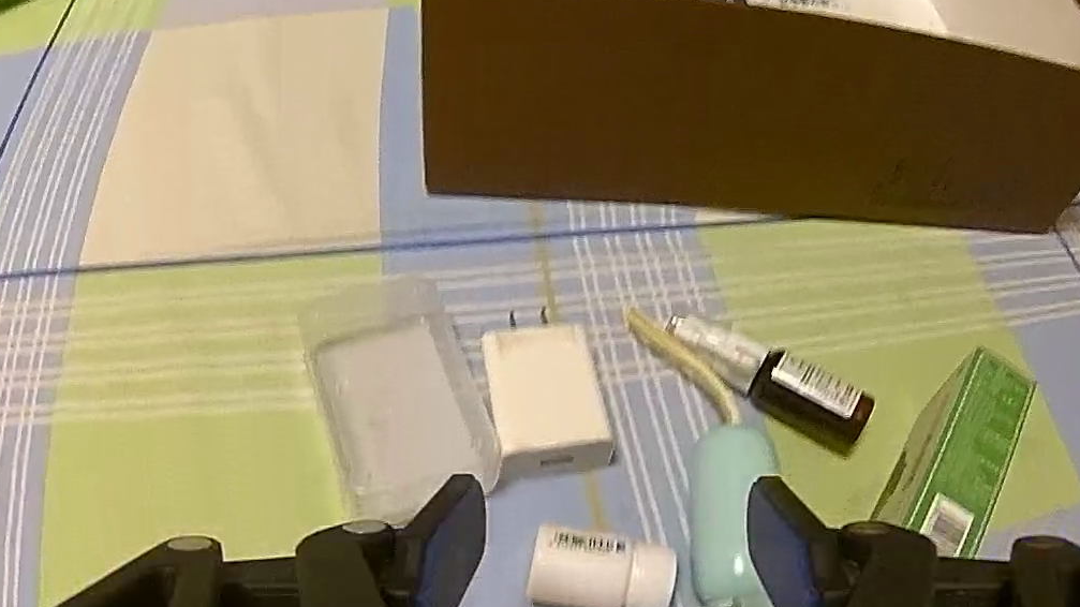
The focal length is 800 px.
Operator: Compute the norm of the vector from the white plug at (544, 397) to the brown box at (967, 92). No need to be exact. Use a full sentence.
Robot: The distance of the white plug at (544, 397) from the brown box at (967, 92) is about 221 mm.
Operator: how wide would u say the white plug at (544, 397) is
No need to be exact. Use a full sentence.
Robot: The real width of the white plug at (544, 397) is roughly 39 mm.
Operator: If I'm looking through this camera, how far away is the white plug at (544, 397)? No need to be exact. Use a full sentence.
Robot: From the viewpoint of this photo, the white plug at (544, 397) is 284 mm away.
